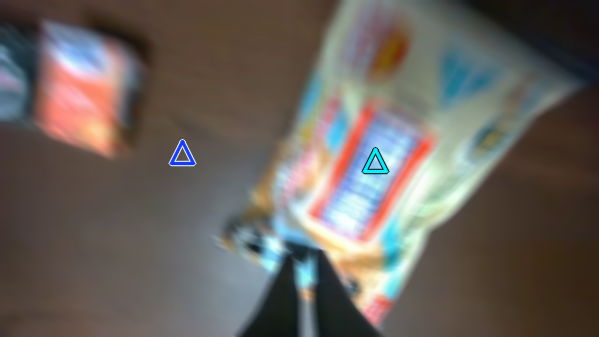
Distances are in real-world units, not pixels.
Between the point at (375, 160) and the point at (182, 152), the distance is 145 mm.
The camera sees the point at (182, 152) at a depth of 236 mm.
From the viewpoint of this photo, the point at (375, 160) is 196 mm away.
